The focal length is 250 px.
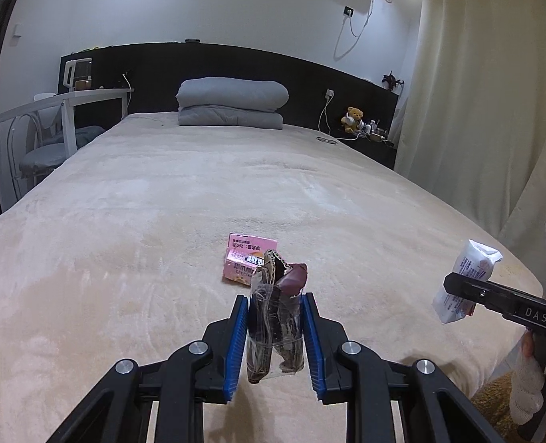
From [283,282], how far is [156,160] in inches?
24.78

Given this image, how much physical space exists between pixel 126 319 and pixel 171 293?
0.202 ft

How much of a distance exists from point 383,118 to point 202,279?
8.156ft

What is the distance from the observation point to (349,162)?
3.545 ft

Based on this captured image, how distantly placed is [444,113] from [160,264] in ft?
6.705

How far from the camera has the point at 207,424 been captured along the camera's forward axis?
0.460 feet

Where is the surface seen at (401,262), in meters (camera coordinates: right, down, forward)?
(0.230, 0.070, 0.397)

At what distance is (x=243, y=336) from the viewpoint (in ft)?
0.313

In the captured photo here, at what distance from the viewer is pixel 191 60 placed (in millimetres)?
1491

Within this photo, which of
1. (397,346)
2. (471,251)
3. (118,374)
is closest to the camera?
(118,374)

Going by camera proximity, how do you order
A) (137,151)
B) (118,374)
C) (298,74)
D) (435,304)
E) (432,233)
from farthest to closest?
1. (298,74)
2. (137,151)
3. (432,233)
4. (435,304)
5. (118,374)

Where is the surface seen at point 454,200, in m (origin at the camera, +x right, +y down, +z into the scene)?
(1.231, -0.168, 1.348)

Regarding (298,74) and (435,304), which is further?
(298,74)

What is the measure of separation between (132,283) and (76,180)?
39.3cm

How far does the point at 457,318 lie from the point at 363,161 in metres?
1.171

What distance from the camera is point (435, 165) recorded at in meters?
1.558

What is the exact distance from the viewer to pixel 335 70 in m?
1.826

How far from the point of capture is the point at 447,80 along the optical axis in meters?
1.325

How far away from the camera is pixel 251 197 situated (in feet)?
1.568

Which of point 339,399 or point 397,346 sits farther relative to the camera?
point 397,346

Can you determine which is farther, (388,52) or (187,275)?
(388,52)

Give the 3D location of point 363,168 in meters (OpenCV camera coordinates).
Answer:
(0.397, -0.240, 1.027)

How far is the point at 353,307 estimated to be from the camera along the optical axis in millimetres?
275
